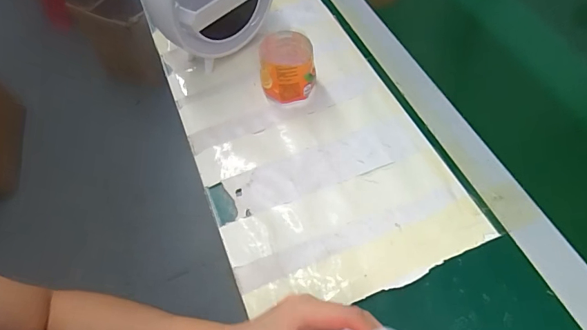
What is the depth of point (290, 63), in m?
0.425
